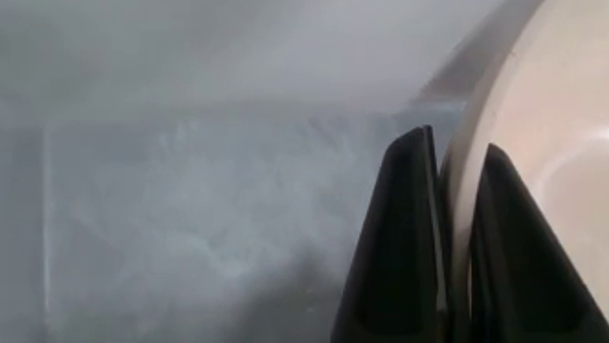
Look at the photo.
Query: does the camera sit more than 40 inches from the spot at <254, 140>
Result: No
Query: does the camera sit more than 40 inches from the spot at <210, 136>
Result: No
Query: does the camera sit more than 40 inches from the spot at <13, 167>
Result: No
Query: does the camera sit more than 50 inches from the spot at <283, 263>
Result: No
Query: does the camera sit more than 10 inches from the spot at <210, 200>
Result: Yes
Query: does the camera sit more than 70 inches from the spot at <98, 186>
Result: No
